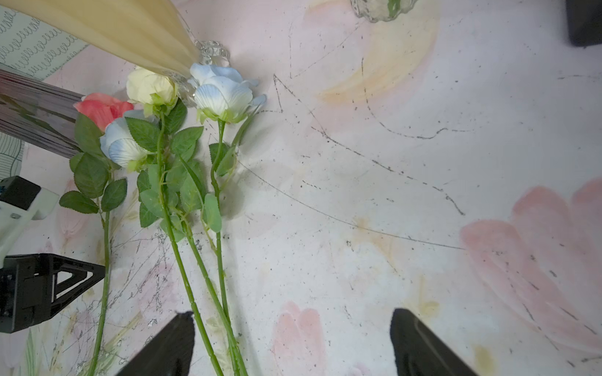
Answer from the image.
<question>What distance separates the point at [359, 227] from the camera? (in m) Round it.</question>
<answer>0.23 m</answer>
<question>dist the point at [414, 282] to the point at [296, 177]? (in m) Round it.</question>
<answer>0.14 m</answer>
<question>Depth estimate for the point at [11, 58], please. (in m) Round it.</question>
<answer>0.54 m</answer>
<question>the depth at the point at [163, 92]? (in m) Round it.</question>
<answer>0.32 m</answer>
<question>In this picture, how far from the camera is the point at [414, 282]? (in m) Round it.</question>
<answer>0.20 m</answer>
